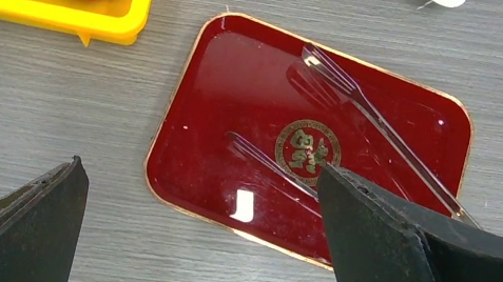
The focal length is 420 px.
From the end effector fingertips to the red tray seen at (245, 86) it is 20.9 centimetres.
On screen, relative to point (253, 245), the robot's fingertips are higher.
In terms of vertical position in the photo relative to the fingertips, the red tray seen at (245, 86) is further up.
